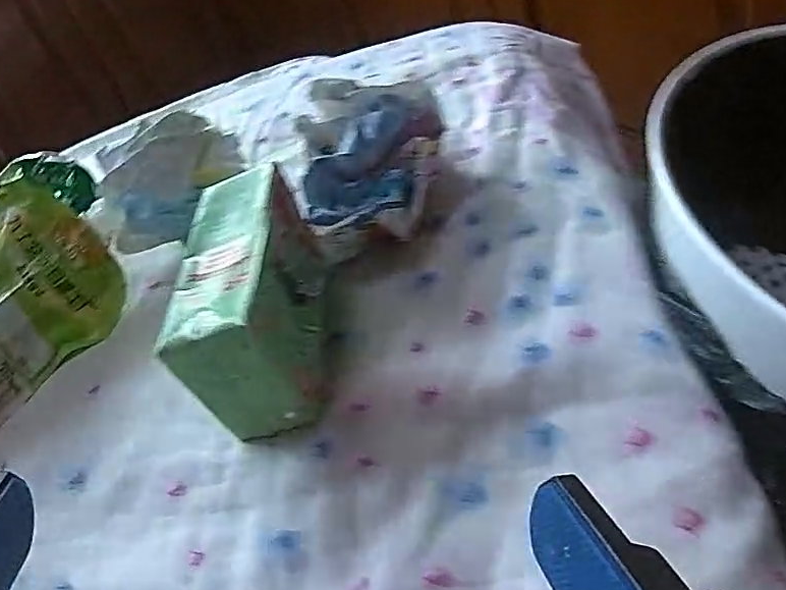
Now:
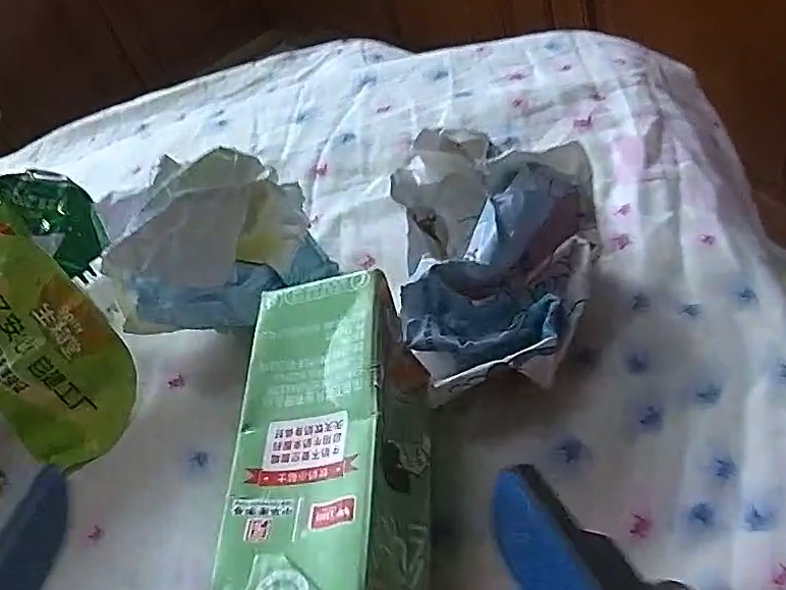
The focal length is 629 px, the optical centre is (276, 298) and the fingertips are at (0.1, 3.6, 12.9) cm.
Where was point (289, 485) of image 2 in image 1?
[212, 277]
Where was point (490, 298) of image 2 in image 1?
[359, 181]
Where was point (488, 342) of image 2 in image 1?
[358, 209]
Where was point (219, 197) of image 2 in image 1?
[178, 142]
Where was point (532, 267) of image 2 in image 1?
[389, 160]
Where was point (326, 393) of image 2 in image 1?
[238, 229]
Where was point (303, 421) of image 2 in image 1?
[223, 246]
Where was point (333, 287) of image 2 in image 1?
[247, 176]
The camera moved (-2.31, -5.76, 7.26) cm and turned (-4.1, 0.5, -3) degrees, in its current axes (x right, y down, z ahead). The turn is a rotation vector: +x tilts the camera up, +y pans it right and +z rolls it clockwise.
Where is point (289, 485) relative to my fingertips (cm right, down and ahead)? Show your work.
Match in image 1: (212, 277)
Lens distortion: small
With the camera's turn undone = (212, 277) rotated by (4.1, -0.5, 3) degrees = (208, 228)
Shift in y = 228 - 485 = -257 px
Pixels from centre = 228 - 298 = -70 px
Depth = (focal length × move down - pixels from centre × move ahead) / shift = (629 × (-5.76) - (-70) × 7.26) / (-257) = (-3623.04 - (-508.2)) / (-257) = -3114.84 / (-257) = 12.1 cm
Right of the camera = (x - centre x) × depth / focal length = (289 - 276) × 12.1 / 629 = 0.3 cm
Down from the camera = (y - centre y) × depth / focal length = (485 - 298) × 12.1 / 629 = 3.6 cm
From the fingertips = (right, down, depth) - fingertips = (0.3, 3.6, 12.1) - (0.1, 3.6, 12.9) = (0.2, 0.0, -0.8) cm
Between the fingers? yes
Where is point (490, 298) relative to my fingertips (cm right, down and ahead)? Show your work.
Match in image 1: (359, 181)
Lens distortion: small
With the camera's turn undone = (359, 181) rotated by (4.1, -0.5, 3) degrees = (362, 138)
Shift in y = 138 - 298 = -160 px
Pixels from centre = 138 - 298 = -160 px
Depth = (focal length × move down - pixels from centre × move ahead) / shift = (629 × (-5.76) - (-160) × 7.26) / (-160) = (-3623.04 - (-1161.6)) / (-160) = -2461.44 / (-160) = 15.4 cm
Right of the camera ≈ 5.5 cm
Down from the camera ≈ 0.0 cm
From the fingertips = (right, down, depth) - fingertips = (5.5, 0.0, 15.4) - (0.1, 3.6, 12.9) = (5.4, -3.6, 2.5) cm
Between the fingers? no
